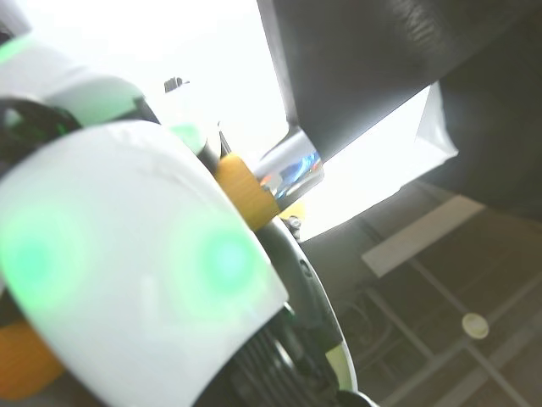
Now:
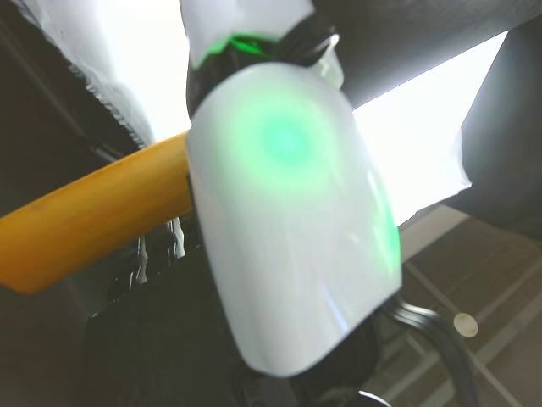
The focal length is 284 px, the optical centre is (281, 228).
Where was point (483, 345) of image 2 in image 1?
[495, 349]
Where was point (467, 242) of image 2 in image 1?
[477, 239]
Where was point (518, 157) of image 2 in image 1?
[511, 121]
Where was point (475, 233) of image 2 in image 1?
[486, 230]
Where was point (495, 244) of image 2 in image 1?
[508, 241]
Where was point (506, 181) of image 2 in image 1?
[501, 151]
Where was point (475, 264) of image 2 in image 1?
[486, 262]
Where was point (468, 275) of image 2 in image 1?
[478, 274]
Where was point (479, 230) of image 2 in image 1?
[491, 226]
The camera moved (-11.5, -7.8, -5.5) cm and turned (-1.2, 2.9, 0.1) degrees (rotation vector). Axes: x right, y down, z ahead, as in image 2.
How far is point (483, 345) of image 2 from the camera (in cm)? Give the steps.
Same point in image 1: (495, 349)
Lens distortion: too large to triangulate
Depth ≈ 189.7 cm
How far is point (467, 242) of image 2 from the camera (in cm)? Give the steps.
Same point in image 1: (477, 239)
Lens distortion: too large to triangulate
Depth ≈ 223.4 cm
